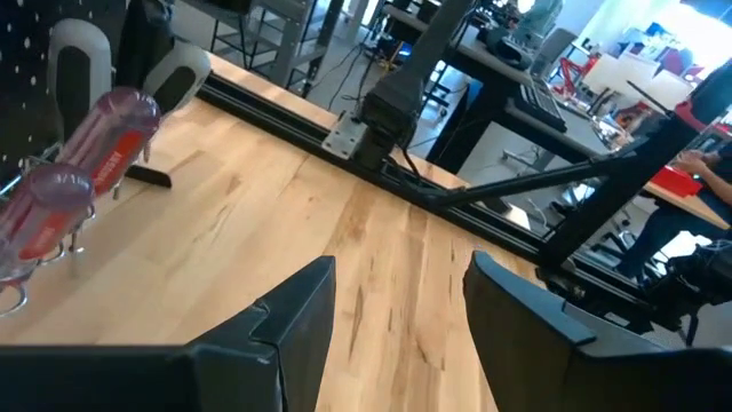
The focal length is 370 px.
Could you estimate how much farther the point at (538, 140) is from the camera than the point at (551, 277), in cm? 39.8 centimetres
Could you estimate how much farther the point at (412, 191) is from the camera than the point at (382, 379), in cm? 26.4 centimetres
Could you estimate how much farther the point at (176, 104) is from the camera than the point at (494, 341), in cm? 18.0 centimetres
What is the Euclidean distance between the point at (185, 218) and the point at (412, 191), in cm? 35.6 centimetres
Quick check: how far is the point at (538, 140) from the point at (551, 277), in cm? 52.8 centimetres
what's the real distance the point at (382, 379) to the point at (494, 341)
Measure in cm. 31.5 centimetres
